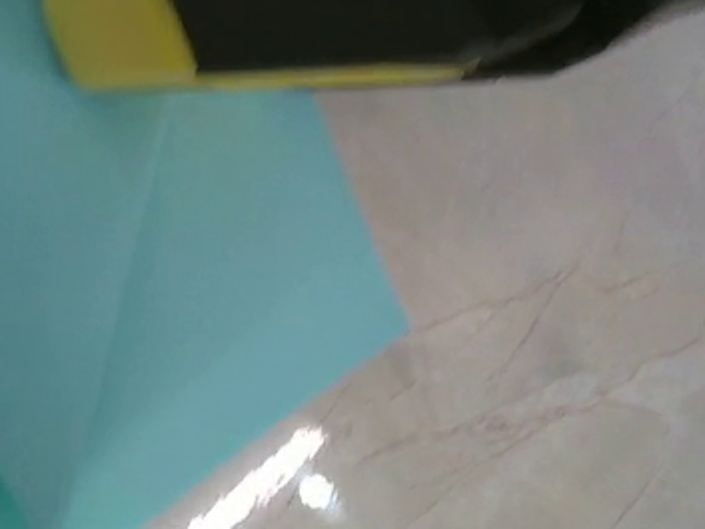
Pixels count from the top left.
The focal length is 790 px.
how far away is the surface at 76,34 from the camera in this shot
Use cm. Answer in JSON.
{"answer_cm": 12}
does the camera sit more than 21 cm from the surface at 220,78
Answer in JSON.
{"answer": false}
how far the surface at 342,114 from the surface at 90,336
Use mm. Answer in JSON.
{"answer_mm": 70}
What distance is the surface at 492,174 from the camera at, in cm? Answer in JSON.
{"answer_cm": 19}
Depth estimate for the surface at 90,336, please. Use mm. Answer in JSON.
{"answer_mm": 129}
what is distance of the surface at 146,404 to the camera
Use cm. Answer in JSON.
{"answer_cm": 13}
